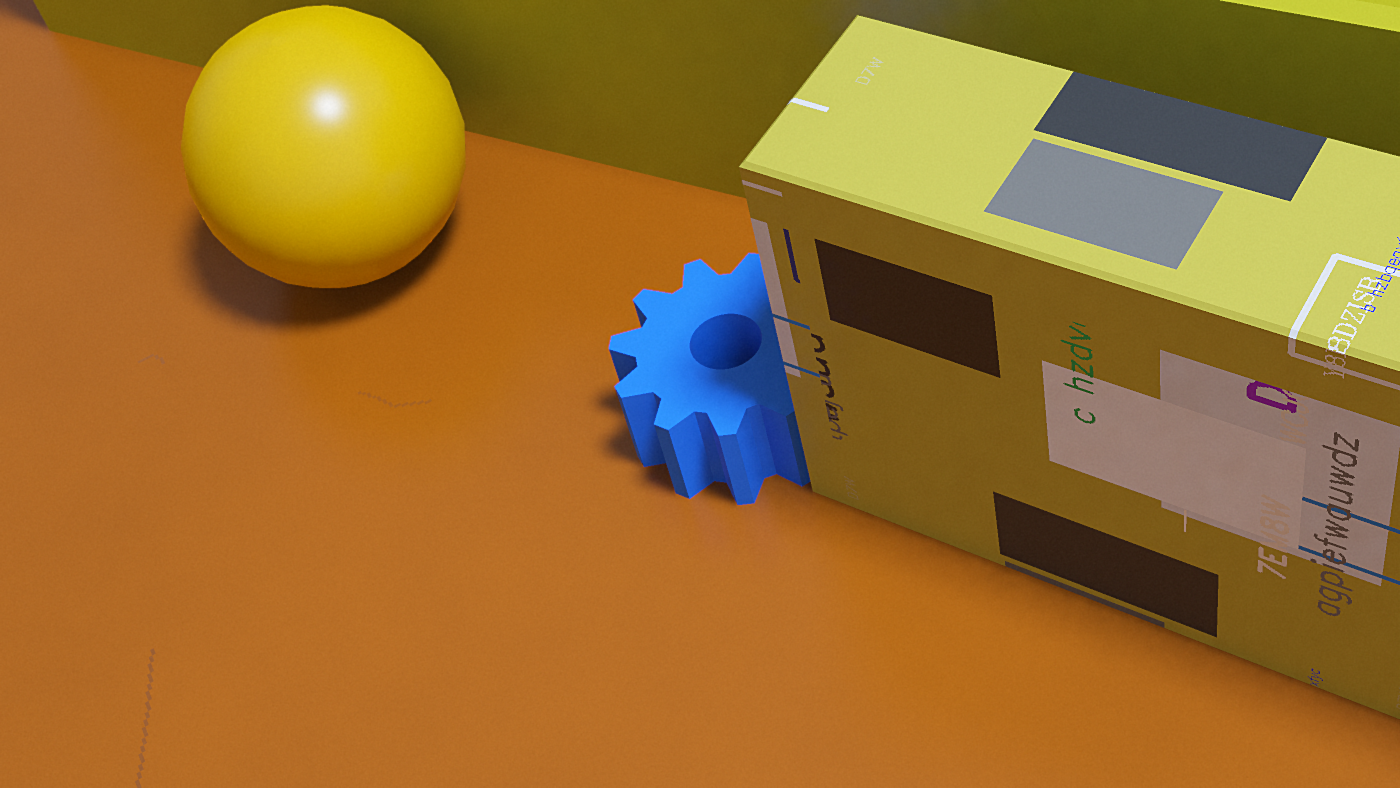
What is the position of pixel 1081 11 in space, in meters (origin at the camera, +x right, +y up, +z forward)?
(0.064, 0.064, 0.340)

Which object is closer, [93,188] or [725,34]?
[725,34]

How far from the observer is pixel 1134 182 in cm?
28.9

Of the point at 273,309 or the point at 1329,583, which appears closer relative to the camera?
the point at 1329,583

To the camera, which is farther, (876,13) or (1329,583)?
(876,13)

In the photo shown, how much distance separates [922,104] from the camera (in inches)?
12.11

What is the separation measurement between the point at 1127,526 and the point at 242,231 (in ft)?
0.592

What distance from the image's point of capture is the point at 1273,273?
27.4 cm

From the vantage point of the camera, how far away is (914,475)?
0.346 meters

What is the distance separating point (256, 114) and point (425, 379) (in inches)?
2.42

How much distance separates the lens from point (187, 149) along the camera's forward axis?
39.8cm

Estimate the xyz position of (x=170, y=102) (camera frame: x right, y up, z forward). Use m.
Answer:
(-0.124, 0.068, 0.477)

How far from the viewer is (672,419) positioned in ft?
1.182

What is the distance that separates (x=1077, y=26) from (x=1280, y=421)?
0.091 m

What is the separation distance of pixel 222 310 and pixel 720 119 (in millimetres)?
114

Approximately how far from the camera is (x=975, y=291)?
29.8cm

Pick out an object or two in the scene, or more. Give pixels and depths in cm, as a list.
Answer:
- ball (323, 147): 38.4 cm

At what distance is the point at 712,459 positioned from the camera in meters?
0.371
